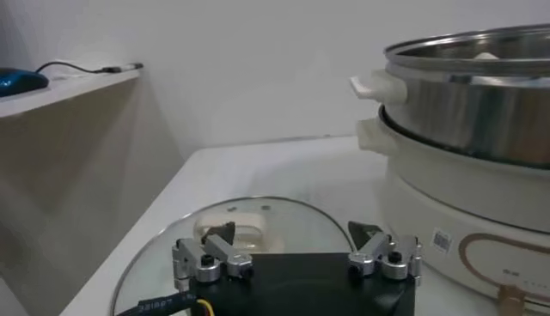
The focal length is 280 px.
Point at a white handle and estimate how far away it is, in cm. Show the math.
Pixel: (387, 90)
Edges: (351, 87), (406, 87)
Size in pixels = 406 - 351 = 55 px
True size ~ 5.3 cm
Distance from the camera = focal length * true size / size in pixels = 280 * 5.3 / 55 = 27.0 cm
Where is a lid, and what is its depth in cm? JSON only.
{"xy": [281, 225], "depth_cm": 39.2}
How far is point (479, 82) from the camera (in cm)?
19.7
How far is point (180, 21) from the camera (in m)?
0.590
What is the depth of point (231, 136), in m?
0.693
